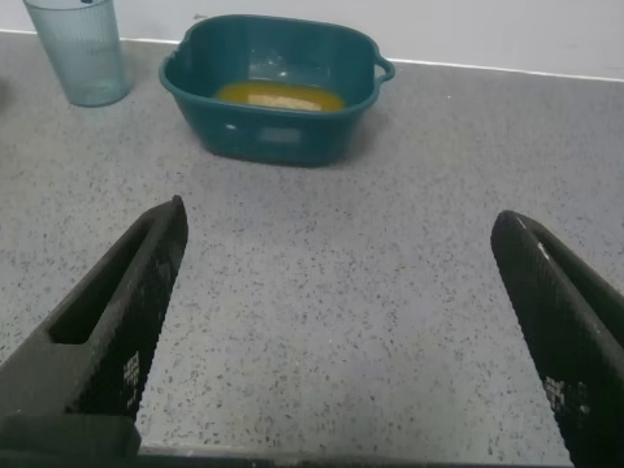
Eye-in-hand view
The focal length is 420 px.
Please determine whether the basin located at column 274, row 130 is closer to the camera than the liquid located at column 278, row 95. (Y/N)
Y.
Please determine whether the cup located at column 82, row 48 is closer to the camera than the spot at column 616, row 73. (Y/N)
Y.
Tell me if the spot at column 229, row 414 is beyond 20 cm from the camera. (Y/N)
Y.
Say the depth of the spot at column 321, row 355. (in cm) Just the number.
28.9
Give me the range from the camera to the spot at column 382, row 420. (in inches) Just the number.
10.3
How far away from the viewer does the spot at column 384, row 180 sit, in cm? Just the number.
43.1
